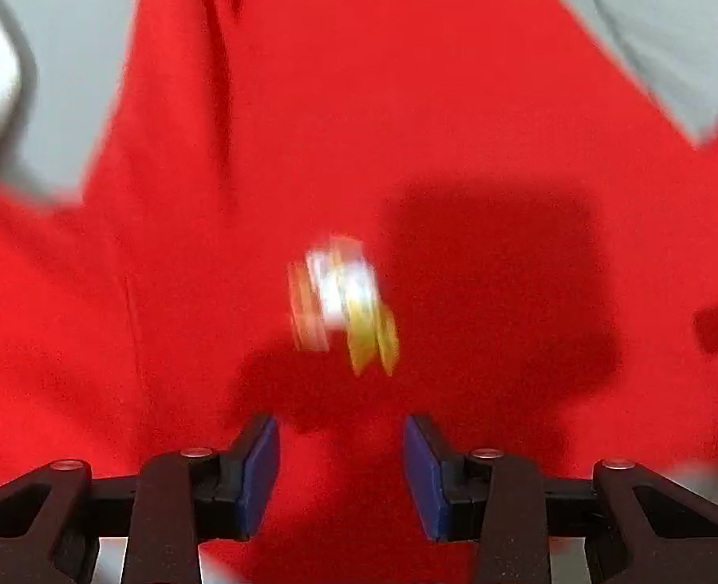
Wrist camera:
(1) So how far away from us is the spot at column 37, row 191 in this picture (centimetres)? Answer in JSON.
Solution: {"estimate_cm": 28.8}
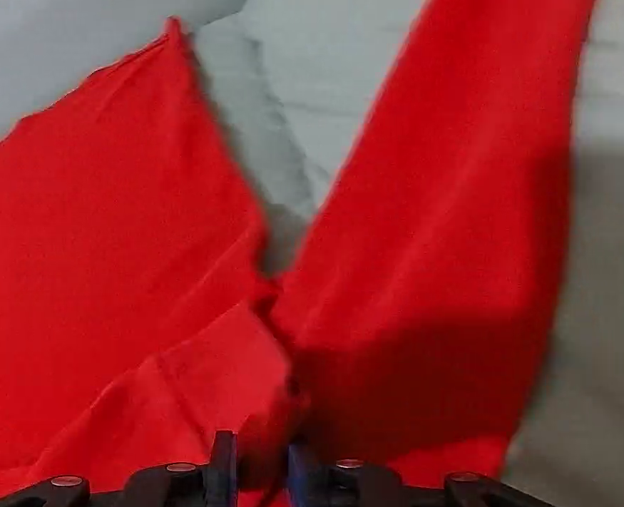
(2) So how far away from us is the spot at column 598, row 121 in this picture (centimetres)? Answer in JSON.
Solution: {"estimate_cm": 19.3}
